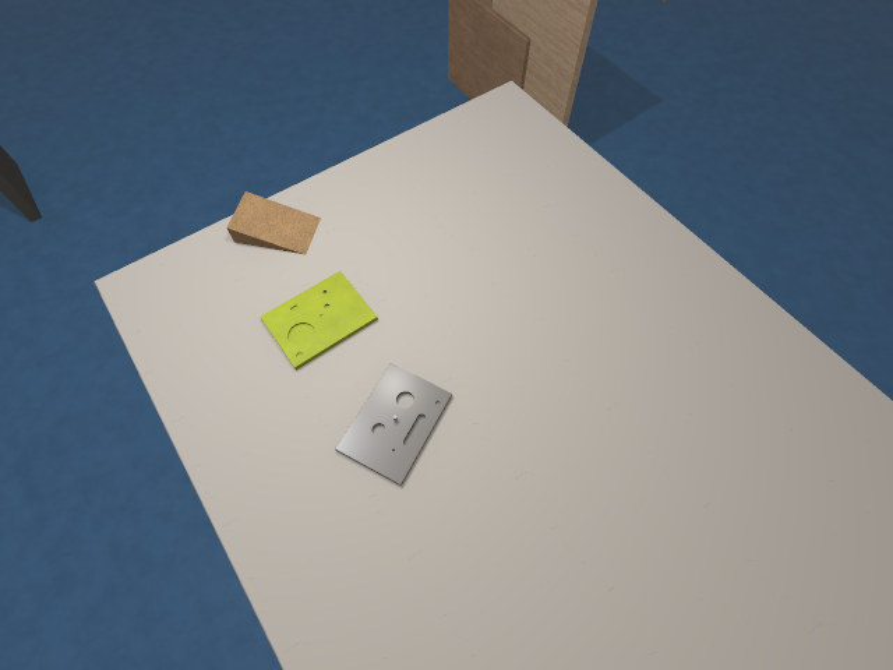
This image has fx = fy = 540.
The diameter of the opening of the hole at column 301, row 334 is 4.7 cm.
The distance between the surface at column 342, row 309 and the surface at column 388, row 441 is 25.9 cm.
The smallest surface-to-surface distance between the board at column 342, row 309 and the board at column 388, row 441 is 8.8 cm.
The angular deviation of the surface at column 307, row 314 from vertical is 89°.
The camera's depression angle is 61°.
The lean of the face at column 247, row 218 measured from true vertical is 74°.
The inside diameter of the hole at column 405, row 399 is 2.9 cm.
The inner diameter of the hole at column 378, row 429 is 2.2 cm.
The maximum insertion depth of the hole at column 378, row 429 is 0.8 cm.
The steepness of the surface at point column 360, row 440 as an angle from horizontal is 0°.
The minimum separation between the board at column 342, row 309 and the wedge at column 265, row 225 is 7.8 cm.
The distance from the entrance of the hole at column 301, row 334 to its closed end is 0.5 cm.
